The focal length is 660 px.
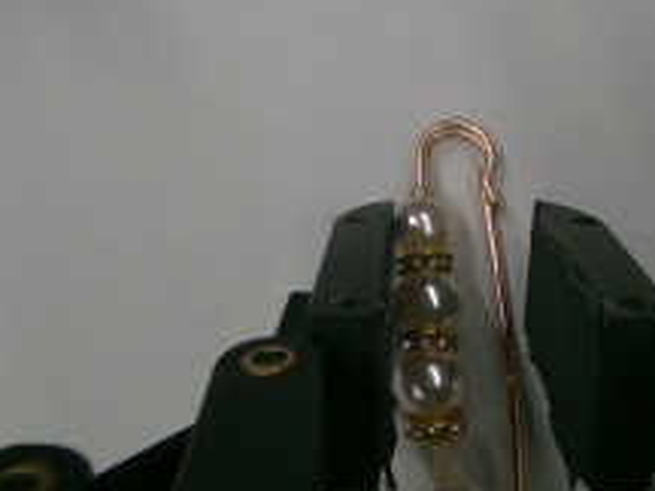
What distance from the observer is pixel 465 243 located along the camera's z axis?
114 mm

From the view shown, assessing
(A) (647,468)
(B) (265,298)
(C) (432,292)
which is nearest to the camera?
(A) (647,468)

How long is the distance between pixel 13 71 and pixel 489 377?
0.112 m

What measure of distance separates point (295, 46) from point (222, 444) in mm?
92

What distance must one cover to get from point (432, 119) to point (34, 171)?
7.8 centimetres

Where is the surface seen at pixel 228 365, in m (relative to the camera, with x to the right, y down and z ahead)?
(-0.009, 0.012, 0.067)

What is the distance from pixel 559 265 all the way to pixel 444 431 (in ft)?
0.117

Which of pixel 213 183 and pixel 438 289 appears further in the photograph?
pixel 213 183

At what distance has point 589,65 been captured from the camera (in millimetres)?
118

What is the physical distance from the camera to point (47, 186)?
0.435ft

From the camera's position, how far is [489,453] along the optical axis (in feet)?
0.349

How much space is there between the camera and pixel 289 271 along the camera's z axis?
0.120 meters

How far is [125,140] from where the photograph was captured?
13.2 cm

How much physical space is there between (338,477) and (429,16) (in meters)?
0.090

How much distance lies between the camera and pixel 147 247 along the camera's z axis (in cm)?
12.6

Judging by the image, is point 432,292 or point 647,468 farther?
point 432,292

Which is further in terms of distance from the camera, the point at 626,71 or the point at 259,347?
the point at 626,71

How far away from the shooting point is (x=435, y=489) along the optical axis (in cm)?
10.2

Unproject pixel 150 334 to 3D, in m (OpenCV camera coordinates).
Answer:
(-0.031, 0.016, 0.122)

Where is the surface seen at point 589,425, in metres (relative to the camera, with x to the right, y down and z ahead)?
(0.028, 0.019, 0.069)

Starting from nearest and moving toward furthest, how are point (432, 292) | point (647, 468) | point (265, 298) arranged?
point (647, 468) < point (432, 292) < point (265, 298)

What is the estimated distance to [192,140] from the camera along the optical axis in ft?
0.424

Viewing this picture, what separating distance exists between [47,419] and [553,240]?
3.61 inches
